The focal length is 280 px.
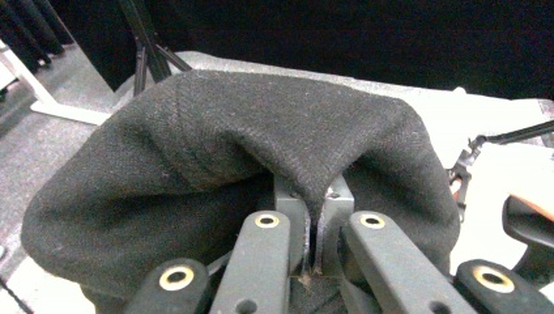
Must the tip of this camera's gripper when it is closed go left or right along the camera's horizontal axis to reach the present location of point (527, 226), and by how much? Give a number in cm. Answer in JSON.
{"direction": "right", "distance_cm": 35.8}

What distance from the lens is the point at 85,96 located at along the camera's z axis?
172.0 centimetres

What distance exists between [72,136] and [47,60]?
0.85 meters

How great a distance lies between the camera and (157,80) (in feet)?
5.44

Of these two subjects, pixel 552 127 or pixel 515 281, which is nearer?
pixel 515 281

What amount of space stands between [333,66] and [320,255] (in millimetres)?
1478

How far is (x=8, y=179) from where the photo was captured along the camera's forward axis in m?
1.36

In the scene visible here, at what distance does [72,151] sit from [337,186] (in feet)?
5.72

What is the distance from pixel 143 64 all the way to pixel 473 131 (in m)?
1.73

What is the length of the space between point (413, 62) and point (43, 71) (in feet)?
7.46

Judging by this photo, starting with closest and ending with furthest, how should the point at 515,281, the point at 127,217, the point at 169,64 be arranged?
the point at 515,281, the point at 127,217, the point at 169,64

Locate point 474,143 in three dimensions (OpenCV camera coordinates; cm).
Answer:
(22.4, -1.6, 31.8)

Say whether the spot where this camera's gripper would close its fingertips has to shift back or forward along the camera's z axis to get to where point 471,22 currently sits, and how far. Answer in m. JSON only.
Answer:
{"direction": "forward", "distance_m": 0.968}

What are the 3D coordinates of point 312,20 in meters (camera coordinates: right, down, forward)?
(0.160, -0.615, 1.270)

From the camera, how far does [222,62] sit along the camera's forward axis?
5.654 feet

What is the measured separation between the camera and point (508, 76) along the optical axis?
3.978ft

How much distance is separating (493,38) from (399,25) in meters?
0.36

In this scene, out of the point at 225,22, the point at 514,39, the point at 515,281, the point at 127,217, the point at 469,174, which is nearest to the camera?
the point at 515,281

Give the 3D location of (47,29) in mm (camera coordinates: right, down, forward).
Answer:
(-1554, -865, 1906)

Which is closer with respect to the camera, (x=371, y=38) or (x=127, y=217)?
(x=127, y=217)

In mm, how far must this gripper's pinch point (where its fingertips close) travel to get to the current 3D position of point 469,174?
305

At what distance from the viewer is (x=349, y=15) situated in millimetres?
1202

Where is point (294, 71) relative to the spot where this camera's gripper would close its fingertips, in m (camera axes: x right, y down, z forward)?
(0.086, -0.479, 1.444)

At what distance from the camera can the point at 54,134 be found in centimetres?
152.9

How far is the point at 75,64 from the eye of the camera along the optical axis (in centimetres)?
191.8

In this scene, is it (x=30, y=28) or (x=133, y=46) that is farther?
(x=30, y=28)

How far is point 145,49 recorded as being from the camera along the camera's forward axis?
1481 millimetres
